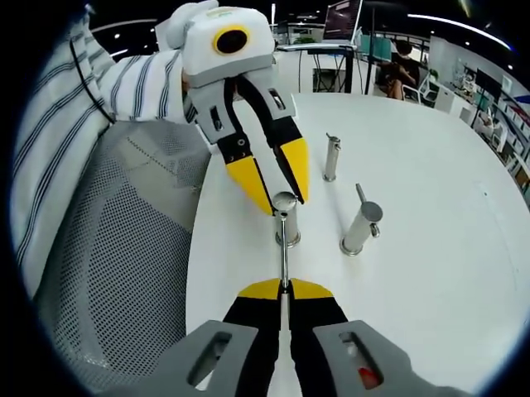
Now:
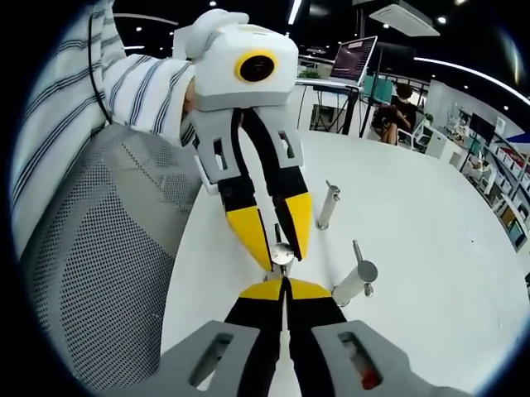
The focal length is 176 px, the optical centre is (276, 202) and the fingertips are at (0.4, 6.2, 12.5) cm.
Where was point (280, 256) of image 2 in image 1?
[282, 203]
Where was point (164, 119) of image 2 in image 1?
[166, 103]
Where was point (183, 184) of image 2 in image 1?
[194, 165]
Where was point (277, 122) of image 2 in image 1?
[266, 82]
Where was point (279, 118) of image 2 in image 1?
[267, 78]
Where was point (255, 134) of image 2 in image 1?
[249, 97]
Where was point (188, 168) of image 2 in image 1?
[196, 148]
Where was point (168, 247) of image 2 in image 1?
[187, 225]
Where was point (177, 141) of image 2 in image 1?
[182, 118]
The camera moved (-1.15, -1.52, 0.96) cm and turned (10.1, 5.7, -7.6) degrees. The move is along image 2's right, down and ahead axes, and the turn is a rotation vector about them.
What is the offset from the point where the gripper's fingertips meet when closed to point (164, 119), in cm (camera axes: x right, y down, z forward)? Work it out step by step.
Same point in image 1: (166, 103)
Lens distortion: too large to triangulate
Depth ≈ 14.3 cm
Right of the camera ≈ -11.9 cm
Down from the camera ≈ -8.8 cm
From the fingertips = (right, down, depth) − fingertips = (-11.9, -8.8, 14.3) − (0.4, 6.2, 12.5) = (-12.3, -15.0, 1.8) cm
Between the fingers? no
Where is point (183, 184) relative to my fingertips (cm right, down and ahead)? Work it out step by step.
Same point in image 1: (194, 165)
Lens distortion: small
Corrected for the turn = (194, 165) rotated by (-10.1, -5.7, 7.6) degrees = (178, 184)
Parallax in x = 178 − 183 = -5 px, too small to triangulate
Depth ≈ 26.5 cm
Right of the camera ≈ -15.7 cm
Down from the camera ≈ -3.0 cm
From the fingertips = (right, down, depth) − fingertips = (-15.7, -3.0, 26.5) − (0.4, 6.2, 12.5) = (-16.1, -9.2, 14.0) cm
Between the fingers? no
